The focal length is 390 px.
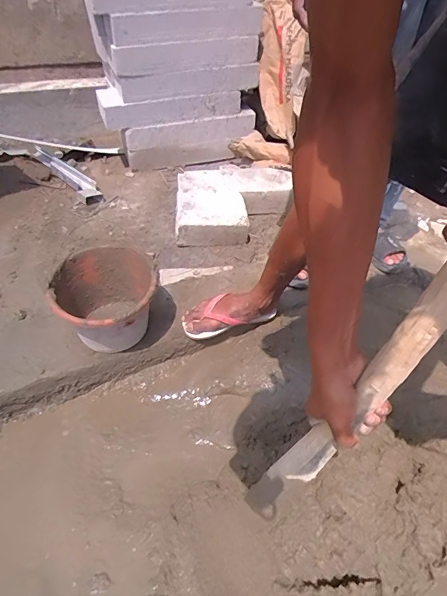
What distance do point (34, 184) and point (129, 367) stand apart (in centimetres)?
99.5

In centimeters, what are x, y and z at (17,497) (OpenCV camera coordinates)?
(-39.7, 38.4, 75.9)

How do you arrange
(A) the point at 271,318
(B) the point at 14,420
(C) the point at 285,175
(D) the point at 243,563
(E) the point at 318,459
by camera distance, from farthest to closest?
(C) the point at 285,175 > (A) the point at 271,318 > (B) the point at 14,420 > (D) the point at 243,563 > (E) the point at 318,459

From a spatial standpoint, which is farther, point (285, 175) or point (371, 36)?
point (285, 175)

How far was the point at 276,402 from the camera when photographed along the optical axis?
865 millimetres

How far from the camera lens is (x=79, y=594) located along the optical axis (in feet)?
2.15

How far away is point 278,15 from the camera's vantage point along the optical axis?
1573 millimetres

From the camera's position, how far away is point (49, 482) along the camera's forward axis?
30.80 inches

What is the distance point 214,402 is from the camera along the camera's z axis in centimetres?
90.2

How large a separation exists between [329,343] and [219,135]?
59.75 inches

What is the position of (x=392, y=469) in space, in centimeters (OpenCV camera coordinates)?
(25.4, 25.8, 59.2)

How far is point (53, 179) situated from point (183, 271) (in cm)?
77.6

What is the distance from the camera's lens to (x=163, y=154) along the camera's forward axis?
170.5cm

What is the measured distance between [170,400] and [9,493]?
357 mm

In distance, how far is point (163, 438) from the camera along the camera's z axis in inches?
33.87

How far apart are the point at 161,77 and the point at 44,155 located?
606 millimetres

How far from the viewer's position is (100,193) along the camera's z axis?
1.56 metres

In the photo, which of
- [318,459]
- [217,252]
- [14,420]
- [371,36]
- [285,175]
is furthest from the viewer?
[285,175]

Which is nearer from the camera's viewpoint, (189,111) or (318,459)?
(318,459)

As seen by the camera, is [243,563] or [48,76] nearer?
[243,563]

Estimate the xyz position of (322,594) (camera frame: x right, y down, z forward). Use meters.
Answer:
(0.150, 0.451, 0.601)

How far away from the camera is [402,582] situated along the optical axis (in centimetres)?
53.6

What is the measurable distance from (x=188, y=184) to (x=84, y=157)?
24.00 inches
